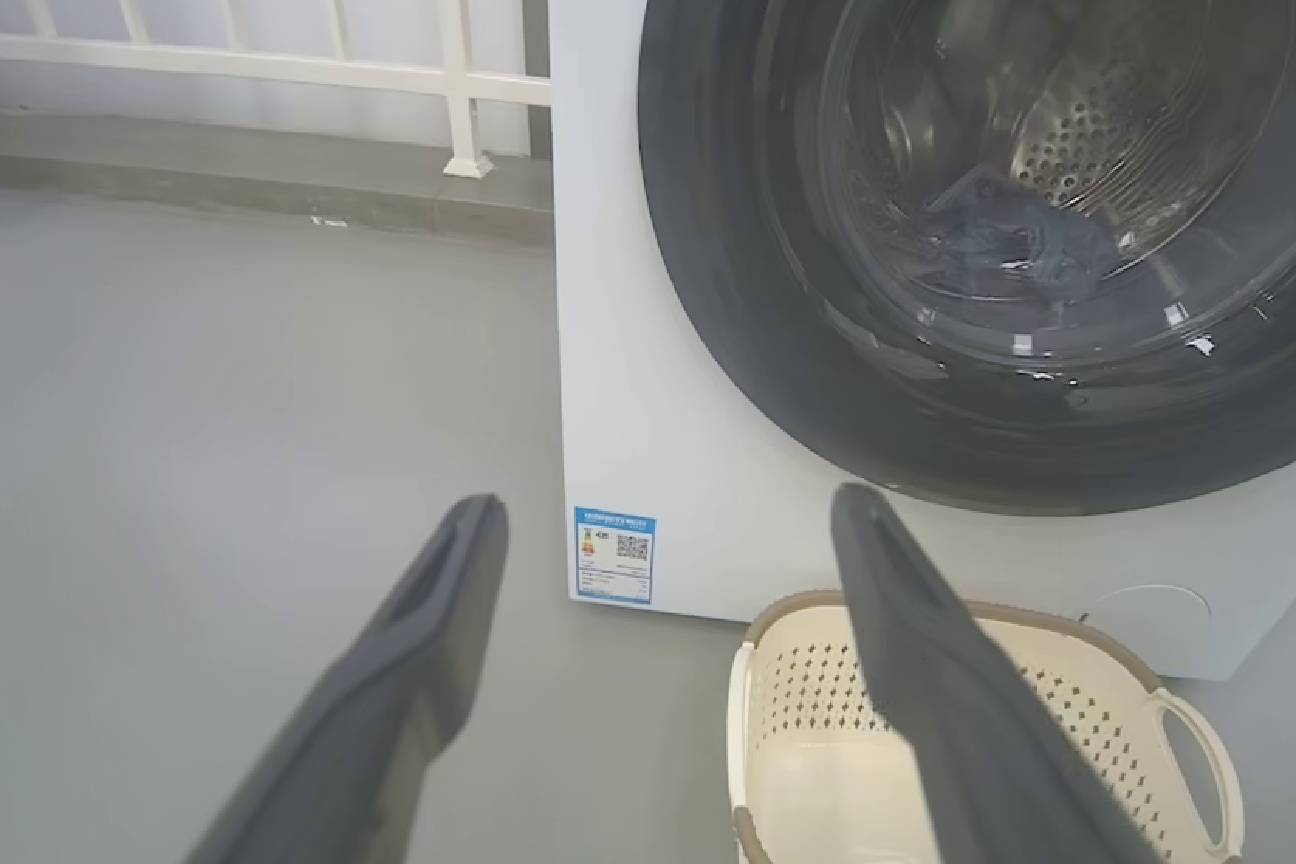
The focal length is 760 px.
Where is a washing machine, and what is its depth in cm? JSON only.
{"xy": [615, 298], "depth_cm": 49.3}
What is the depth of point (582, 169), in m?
0.446
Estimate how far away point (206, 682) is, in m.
0.612
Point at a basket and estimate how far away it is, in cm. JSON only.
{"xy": [1141, 750], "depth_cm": 50.4}
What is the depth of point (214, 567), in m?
0.706
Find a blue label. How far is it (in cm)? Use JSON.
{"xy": [615, 556], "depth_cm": 63.9}
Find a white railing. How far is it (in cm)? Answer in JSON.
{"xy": [163, 59], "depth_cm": 124.7}
